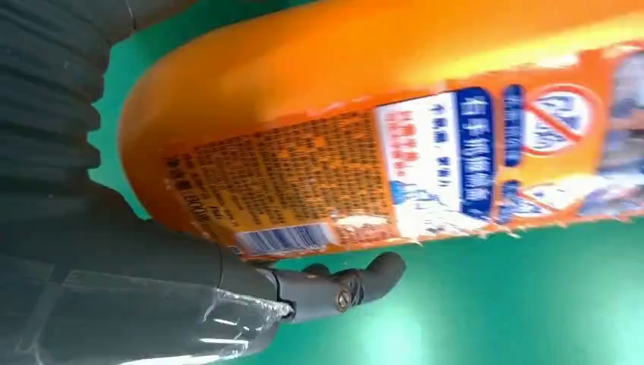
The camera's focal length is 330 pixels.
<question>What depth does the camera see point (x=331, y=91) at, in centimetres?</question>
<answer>Approximately 9.3 centimetres.</answer>
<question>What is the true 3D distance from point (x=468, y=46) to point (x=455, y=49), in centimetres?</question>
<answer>approx 0.3 centimetres</answer>
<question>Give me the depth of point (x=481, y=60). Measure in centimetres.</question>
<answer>About 8.4 centimetres.</answer>
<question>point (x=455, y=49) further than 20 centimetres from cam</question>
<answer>Nope</answer>
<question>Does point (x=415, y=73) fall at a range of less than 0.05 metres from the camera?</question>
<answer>Nope</answer>
